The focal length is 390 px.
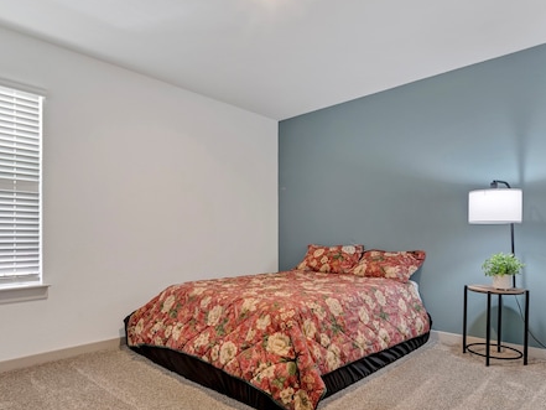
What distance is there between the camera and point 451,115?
347 cm

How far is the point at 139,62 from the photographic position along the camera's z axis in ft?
10.9

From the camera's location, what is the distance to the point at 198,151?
398 cm

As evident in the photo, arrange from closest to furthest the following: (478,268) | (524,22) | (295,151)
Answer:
(524,22), (478,268), (295,151)

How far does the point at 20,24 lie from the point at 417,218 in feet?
11.2

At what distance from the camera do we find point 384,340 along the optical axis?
2.72 metres

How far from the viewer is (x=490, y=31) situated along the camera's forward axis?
9.21ft

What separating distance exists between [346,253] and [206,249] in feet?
4.58

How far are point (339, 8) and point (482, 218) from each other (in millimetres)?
1728

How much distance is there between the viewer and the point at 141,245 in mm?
3463

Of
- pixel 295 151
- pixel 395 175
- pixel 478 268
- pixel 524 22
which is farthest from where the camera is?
pixel 295 151

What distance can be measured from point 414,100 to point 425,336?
6.95 feet

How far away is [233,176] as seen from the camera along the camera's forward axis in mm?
4312

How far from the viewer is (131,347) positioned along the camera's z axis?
309cm

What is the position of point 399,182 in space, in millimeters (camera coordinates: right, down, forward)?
(1206, -206, 3772)

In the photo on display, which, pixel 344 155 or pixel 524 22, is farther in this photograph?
pixel 344 155

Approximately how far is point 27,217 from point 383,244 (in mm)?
3020

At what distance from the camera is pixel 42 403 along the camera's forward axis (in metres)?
2.13

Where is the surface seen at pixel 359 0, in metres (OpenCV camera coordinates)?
(0.52, -1.22, 2.45)

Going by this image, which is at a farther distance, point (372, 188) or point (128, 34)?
point (372, 188)

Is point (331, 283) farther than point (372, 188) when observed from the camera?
No

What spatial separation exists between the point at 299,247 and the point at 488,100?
2367 millimetres

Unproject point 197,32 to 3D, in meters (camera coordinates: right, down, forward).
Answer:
(-0.53, -1.19, 2.83)
